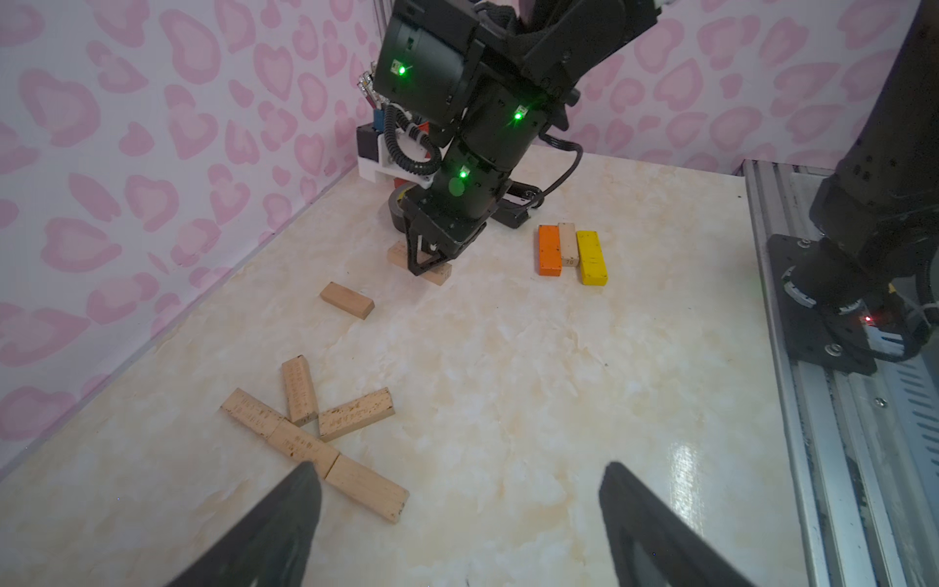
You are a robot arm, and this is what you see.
Query: 27 inches forward along the gripper axis — would that still leave it short of the orange block @ (549,237)?
Result: no
Query: How far in the gripper's pointing direction does the pale wood block @ (373,406) lie beyond the fingertips? [inches]
Result: 7.6 inches
Query: Range to the yellow block @ (588,241)? [inches]
Result: 18.6 inches
Query: The yellow block @ (588,241) — left of the gripper or not?
Result: no
Query: Where does the pale wood block @ (373,406) sit, left or right, with respect to the gripper?
Result: left
